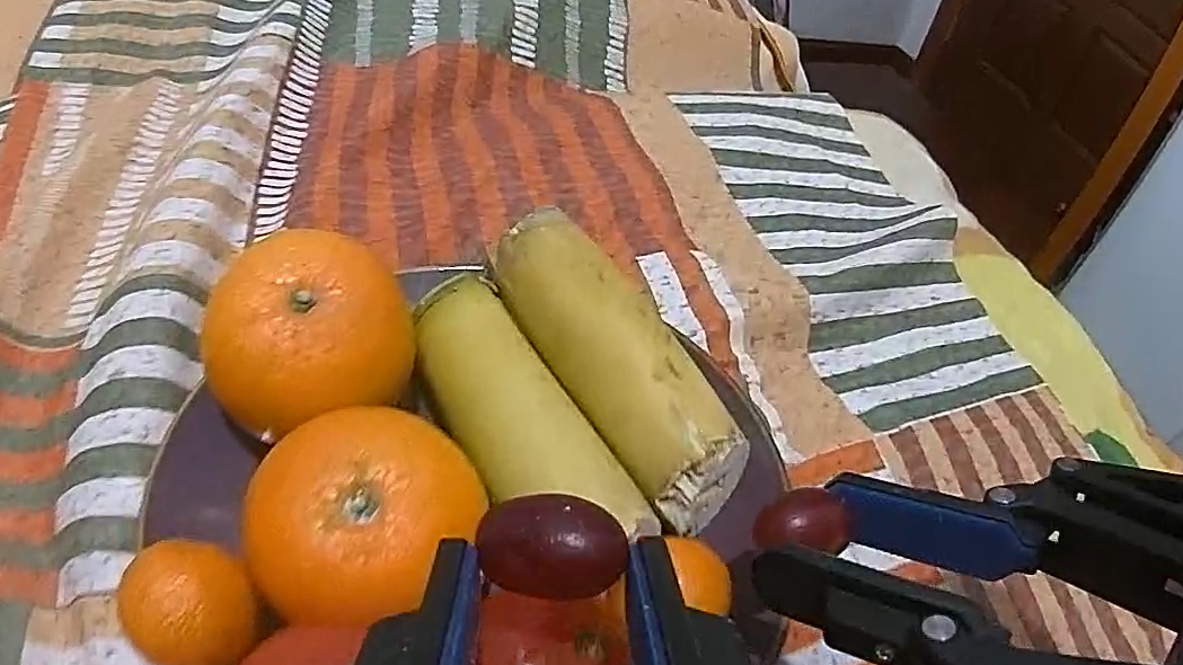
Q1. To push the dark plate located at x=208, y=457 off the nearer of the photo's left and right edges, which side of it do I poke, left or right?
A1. right

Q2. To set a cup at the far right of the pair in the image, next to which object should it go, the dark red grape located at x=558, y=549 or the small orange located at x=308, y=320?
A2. the dark red grape

